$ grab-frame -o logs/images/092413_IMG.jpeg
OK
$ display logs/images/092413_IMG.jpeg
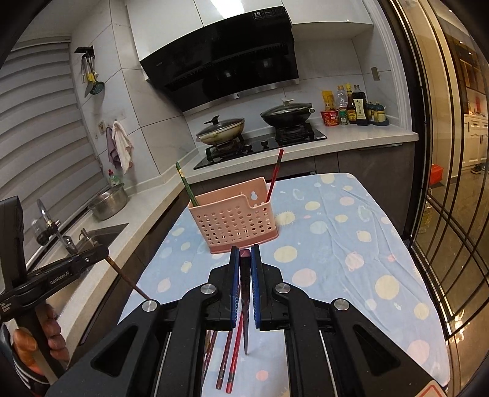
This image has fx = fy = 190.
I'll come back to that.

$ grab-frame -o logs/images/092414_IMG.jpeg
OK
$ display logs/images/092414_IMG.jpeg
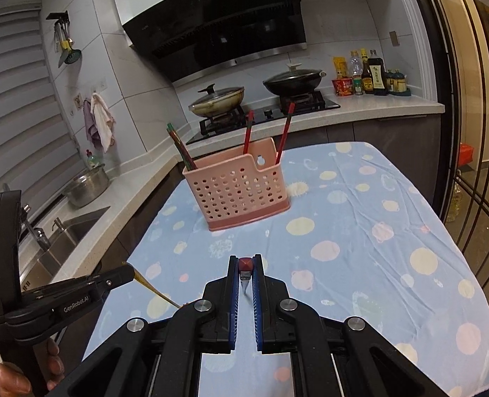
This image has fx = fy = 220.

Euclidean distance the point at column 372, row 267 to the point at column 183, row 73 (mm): 1430
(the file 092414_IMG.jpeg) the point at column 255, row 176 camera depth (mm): 417
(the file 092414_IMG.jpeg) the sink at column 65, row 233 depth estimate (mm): 720
